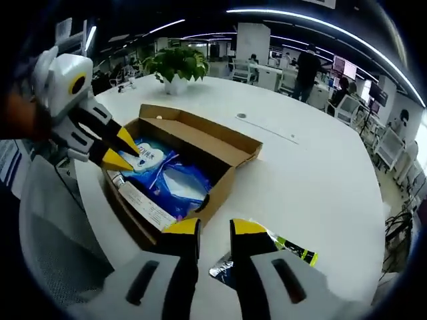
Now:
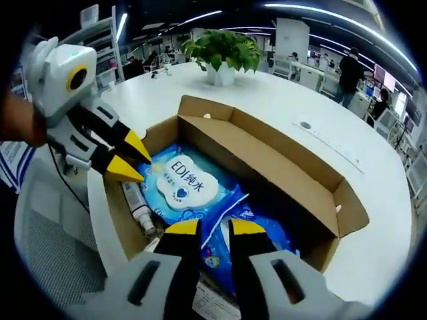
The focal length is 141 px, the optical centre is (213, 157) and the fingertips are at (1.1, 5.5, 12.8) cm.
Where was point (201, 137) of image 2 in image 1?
[156, 130]
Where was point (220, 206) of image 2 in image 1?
[162, 163]
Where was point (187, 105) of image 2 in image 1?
[144, 111]
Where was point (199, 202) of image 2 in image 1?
[151, 164]
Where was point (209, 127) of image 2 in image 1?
[161, 124]
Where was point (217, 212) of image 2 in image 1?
[159, 166]
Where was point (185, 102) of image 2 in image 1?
[143, 108]
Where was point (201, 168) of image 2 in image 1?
[154, 147]
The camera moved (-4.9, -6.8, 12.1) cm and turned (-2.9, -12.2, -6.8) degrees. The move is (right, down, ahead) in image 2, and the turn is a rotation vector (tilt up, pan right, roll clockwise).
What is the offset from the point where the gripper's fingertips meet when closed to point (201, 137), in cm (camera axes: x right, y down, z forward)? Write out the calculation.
Same point in image 1: (156, 130)
Lens distortion: too large to triangulate
Depth ≈ 20.8 cm
Right of the camera = (x − centre x) × depth ÷ focal length = (201 − 213) × 20.8 ÷ 141 = -1.8 cm
Down from the camera = (y − centre y) × depth ÷ focal length = (137 − 157) × 20.8 ÷ 141 = -3.0 cm
From the fingertips = (right, down, depth) − fingertips = (-1.8, -3.0, 20.8) − (1.1, 5.5, 12.8) = (-2.9, -8.5, 8.0) cm
If I closed now, would that point be between the fingertips? no
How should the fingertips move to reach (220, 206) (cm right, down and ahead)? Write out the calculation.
Same point in image 1: (162, 163)
Lens distortion: small
Corrected for the turn = (162, 163) rotated by (2.9, 12.2, 6.8) degrees = (194, 152)
Shift in y = 152 − 206 = -54 px
Pixels from centre = 152 − 157 = -5 px
Depth = (focal length × move down − pixels from centre × move ahead) ÷ shift = (141 × (-6.8) − (-5) × 12.1) ÷ (-54) = (-958.8 − (-60.5)) ÷ (-54) = -898.3 ÷ (-54) = 16.6 cm
Right of the camera ≈ 0.8 cm
Down from the camera ≈ 6.0 cm
From the fingertips = (right, down, depth) − fingertips = (0.8, 6.0, 16.6) − (1.1, 5.5, 12.8) = (-0.3, 0.5, 3.8) cm
If I closed now, would that point be between the fingertips? no
